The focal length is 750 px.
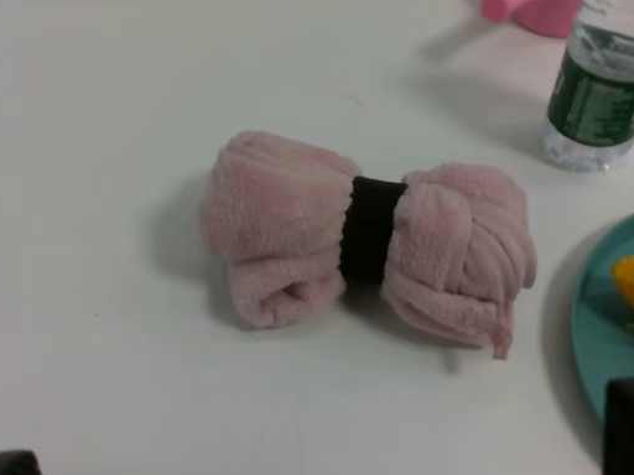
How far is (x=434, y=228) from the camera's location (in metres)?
0.402

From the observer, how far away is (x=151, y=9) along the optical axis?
0.679m

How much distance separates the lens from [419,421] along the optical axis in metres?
0.420

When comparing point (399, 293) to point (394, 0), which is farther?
point (394, 0)

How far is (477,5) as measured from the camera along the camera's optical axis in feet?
2.258

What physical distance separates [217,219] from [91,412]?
128 millimetres

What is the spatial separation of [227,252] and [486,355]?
0.166 metres

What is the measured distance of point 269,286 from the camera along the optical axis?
1.421ft

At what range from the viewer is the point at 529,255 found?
0.399 metres

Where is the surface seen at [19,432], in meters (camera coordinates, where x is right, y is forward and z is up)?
(-0.161, 0.417, -0.106)

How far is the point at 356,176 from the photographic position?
443 mm

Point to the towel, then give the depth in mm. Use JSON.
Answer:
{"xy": [430, 243], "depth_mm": 403}

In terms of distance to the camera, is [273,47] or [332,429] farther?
[273,47]

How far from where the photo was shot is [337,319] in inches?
18.27

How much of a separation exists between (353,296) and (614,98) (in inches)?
8.47

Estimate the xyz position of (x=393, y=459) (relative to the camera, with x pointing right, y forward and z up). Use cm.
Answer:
(4.1, 40.6, -12.0)

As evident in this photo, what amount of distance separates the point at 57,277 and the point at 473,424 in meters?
0.272
